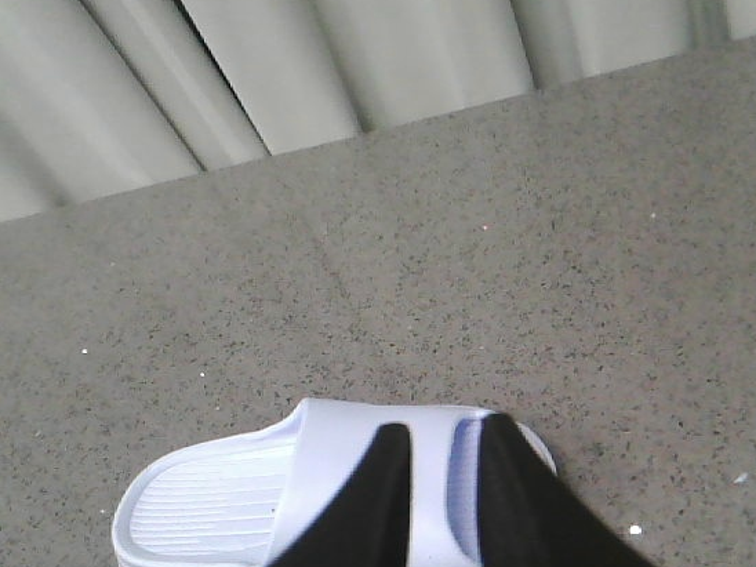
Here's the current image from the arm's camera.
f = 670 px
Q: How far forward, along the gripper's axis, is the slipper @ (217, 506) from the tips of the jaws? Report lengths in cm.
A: 19.8 centimeters.
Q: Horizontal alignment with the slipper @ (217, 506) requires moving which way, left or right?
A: Left.
